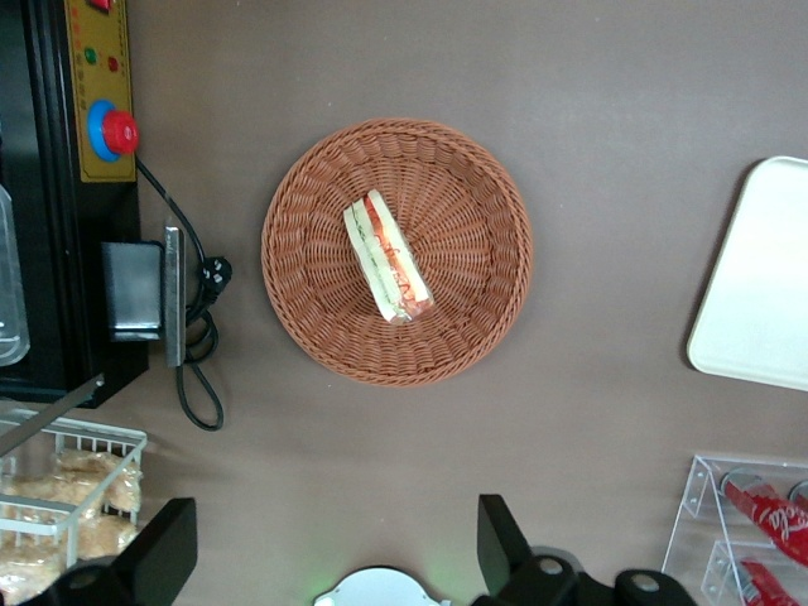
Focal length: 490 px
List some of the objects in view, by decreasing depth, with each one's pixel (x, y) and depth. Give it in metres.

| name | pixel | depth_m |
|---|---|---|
| clear acrylic container | [710, 540] | 0.681 |
| white plastic basket | [61, 434] | 0.629 |
| plastic-wrapped bread | [124, 494] | 0.605 |
| white tray | [751, 325] | 0.602 |
| plastic-wrapped bread | [102, 535] | 0.587 |
| red soda can | [780, 519] | 0.575 |
| round wicker basket | [465, 221] | 0.559 |
| clear acrylic container | [14, 337] | 0.475 |
| wrapped sandwich | [400, 294] | 0.467 |
| black machine | [68, 131] | 0.423 |

